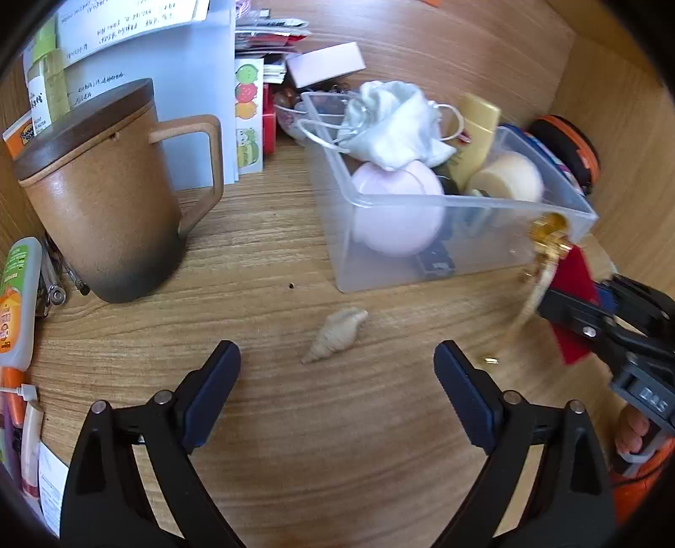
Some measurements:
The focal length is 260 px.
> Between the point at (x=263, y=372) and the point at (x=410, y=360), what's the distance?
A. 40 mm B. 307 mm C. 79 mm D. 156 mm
C.
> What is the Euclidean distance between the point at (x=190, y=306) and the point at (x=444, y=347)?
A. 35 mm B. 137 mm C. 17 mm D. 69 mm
B.
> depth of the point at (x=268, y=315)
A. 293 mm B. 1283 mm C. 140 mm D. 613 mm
C.
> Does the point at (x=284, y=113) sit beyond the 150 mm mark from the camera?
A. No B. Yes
B.
